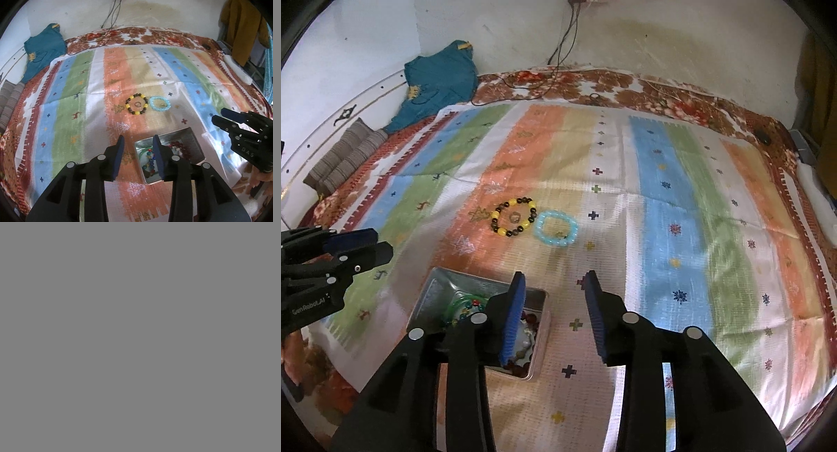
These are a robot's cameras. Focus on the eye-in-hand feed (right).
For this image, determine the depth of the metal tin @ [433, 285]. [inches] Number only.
8.3
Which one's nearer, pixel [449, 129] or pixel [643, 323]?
pixel [643, 323]
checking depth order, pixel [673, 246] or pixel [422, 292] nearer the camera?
pixel [422, 292]
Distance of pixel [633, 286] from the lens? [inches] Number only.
10.1
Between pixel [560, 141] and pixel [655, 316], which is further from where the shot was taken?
pixel [560, 141]
